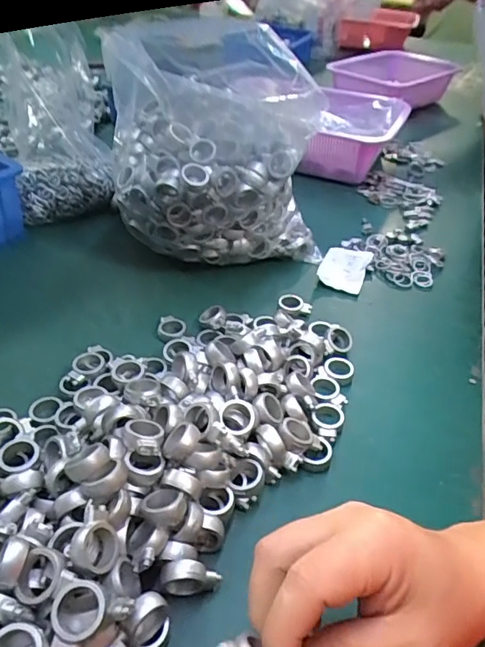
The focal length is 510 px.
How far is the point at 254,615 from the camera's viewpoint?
216 mm

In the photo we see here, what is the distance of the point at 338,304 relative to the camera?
0.53 m

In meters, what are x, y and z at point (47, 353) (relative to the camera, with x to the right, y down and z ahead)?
(-0.182, 0.028, 0.472)

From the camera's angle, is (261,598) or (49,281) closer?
(261,598)

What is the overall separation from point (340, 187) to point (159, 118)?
34.6 centimetres

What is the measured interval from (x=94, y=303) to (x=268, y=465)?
27.5 centimetres

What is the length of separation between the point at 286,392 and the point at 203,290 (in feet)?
0.61

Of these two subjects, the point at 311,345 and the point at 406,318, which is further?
the point at 406,318

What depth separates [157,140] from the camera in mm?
500

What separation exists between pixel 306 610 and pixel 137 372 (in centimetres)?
25.0

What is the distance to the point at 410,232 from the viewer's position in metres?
0.64

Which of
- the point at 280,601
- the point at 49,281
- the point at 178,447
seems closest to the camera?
the point at 280,601

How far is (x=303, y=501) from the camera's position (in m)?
0.35

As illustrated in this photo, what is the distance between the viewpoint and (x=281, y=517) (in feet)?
1.13

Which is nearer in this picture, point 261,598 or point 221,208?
point 261,598

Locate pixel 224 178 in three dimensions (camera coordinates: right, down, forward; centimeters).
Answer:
(-1.7, -13.7, 47.8)

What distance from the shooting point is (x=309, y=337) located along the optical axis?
44.0 cm

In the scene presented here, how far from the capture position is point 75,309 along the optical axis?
522 millimetres

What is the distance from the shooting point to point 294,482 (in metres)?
0.36

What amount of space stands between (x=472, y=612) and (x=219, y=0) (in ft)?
6.62

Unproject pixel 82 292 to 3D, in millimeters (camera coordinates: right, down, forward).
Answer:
(-172, -33, 544)

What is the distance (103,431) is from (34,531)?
7.6cm

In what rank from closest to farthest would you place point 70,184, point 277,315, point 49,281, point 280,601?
point 280,601, point 277,315, point 49,281, point 70,184
